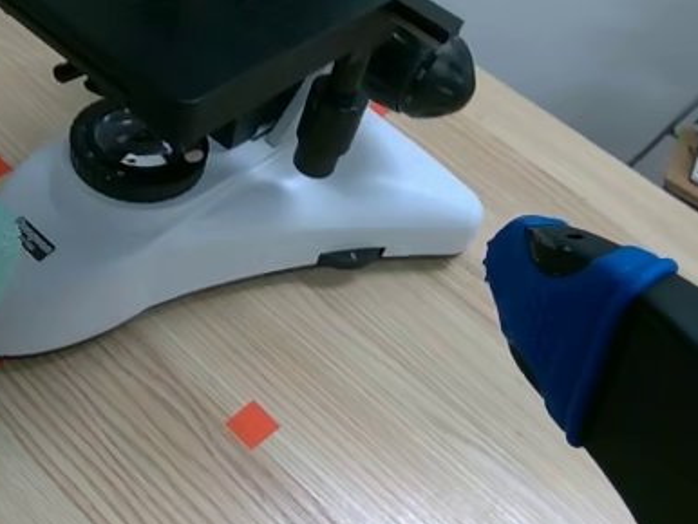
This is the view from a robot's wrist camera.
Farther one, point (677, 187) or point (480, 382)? point (677, 187)
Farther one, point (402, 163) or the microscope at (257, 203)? point (402, 163)
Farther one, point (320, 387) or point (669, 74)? point (669, 74)
